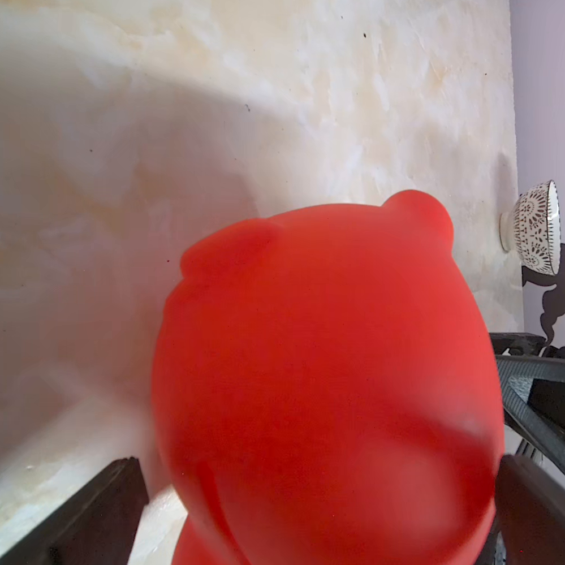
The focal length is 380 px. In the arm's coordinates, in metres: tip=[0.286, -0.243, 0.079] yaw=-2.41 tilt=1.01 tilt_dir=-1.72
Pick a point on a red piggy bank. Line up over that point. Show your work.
Red piggy bank: pixel (327, 382)
Going straight down, the gripper lands at: (314, 481)
Error right in the picture ≈ -0.011 m (measured in the arm's xy plane; from this camera angle, the point appears right of the landing spot)
Error up in the picture ≈ 0.026 m
Picture right, in the arm's axes = (cos(yaw), sin(yaw)) = (cos(-2.41), sin(-2.41)) = (-0.744, -0.668)
Picture up, in the arm's axes = (-sin(yaw), cos(yaw)) = (0.668, -0.744)
Move = error right * picture right + error up * picture up = -0.011 * (-0.744, -0.668) + 0.026 * (0.668, -0.744) = (0.026, -0.012) m
Target = tip + move = (0.286, -0.243) + (0.026, -0.012) = (0.312, -0.255) m
Length of the move = sqrt(0.026^2 + (-0.012)^2) = 0.029 m
Lined up to begin with (within 0.02 m)? 0.029 >= 0.02, so no
